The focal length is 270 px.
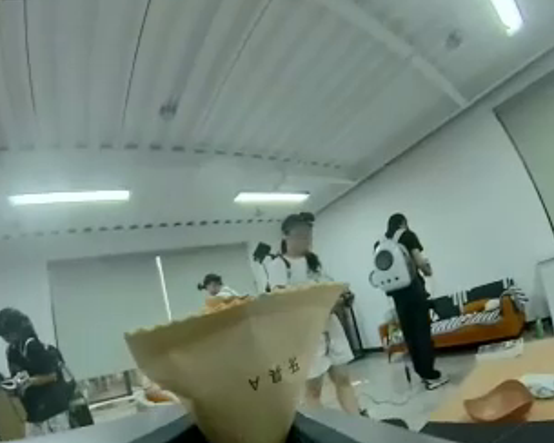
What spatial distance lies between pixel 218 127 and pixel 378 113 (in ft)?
5.938

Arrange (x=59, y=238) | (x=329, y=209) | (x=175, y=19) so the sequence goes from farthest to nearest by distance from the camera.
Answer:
(x=329, y=209), (x=59, y=238), (x=175, y=19)

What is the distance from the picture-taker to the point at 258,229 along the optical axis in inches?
202.05

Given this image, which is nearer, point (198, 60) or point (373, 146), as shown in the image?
point (198, 60)

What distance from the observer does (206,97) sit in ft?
7.207

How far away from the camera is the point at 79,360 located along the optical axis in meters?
2.813

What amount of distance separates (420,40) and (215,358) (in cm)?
298.1

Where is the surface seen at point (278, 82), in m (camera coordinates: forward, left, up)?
(2.301, -0.032, 1.199)

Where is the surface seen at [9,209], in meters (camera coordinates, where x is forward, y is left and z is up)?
(2.340, 3.046, 0.266)

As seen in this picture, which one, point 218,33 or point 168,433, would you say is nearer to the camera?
point 168,433

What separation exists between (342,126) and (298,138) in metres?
0.525

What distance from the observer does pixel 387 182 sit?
4.019 metres

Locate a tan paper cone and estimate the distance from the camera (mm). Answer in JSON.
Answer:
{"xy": [237, 364], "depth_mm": 65}

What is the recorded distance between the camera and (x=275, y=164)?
3.415 metres

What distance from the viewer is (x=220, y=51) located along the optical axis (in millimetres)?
1857

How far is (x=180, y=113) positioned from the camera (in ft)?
7.402

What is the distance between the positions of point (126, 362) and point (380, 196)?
444.2cm

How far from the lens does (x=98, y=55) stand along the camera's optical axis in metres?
1.498
